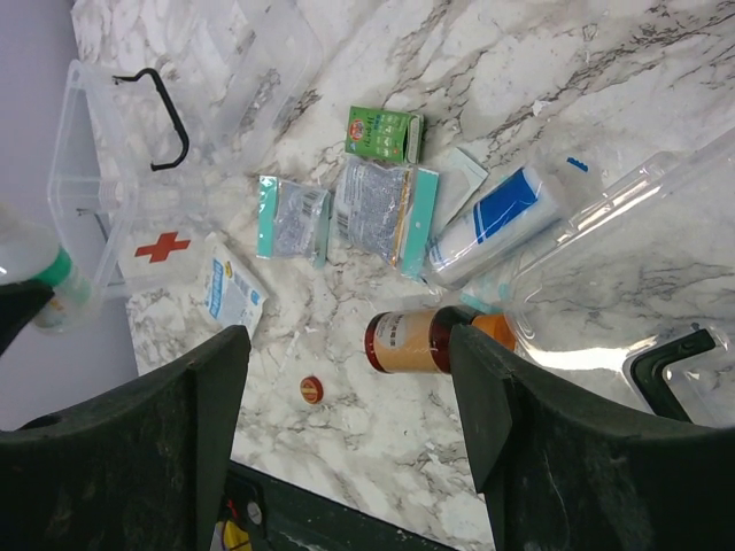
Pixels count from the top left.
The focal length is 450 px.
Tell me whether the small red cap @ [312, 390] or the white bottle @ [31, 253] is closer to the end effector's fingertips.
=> the white bottle
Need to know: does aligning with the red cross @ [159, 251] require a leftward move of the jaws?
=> yes
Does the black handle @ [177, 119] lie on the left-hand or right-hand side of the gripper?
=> left
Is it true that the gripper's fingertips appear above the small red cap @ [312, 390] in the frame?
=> yes
